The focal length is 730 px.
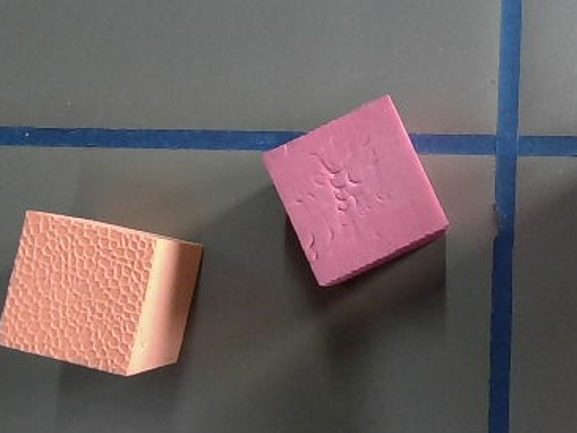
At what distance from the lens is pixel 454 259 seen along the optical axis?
1.159 ft

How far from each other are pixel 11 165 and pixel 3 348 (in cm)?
9.5

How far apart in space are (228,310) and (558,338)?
0.540ft

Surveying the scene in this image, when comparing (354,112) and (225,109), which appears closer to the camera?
(354,112)

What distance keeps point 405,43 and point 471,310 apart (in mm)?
138

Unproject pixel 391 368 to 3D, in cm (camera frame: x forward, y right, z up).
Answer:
(35.5, 5.1, -7.6)

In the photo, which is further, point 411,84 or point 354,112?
point 411,84

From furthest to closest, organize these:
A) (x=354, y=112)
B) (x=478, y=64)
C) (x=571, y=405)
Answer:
(x=478, y=64) → (x=571, y=405) → (x=354, y=112)

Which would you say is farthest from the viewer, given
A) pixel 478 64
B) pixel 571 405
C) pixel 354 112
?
pixel 478 64

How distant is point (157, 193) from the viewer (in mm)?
384

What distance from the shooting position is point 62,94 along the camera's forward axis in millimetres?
398

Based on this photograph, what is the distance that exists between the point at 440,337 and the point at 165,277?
0.441ft

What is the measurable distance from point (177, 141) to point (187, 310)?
8.7 cm

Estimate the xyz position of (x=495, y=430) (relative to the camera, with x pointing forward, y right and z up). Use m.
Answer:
(0.343, 0.101, -0.104)

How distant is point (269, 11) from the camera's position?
1.249ft

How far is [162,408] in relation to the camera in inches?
14.75

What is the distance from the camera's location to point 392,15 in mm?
369

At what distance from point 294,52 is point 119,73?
92 millimetres

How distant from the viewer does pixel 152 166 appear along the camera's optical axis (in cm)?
38.6

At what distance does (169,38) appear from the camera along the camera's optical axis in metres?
0.39

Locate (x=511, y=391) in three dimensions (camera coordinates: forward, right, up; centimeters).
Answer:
(34.3, 10.8, -8.5)

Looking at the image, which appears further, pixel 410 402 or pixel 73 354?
pixel 410 402

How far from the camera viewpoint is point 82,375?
38.4 cm
